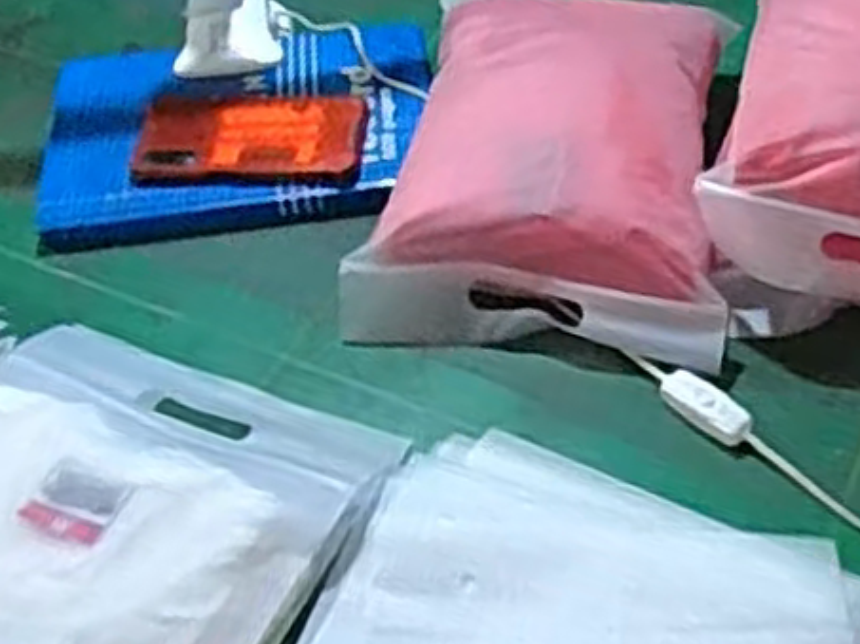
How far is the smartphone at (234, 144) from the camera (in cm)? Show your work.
Edges: (137, 140), (366, 137)
Physical size parallel to the image plane ~ 16.3 cm
Size in the image = sqrt((366 - 137)**2 + (140 - 137)**2) = 229 px
Focal length ~ 1270 px
Depth = focal length * physical size / size in the image = 1270 * 16.3 / 229 = 90.4 cm
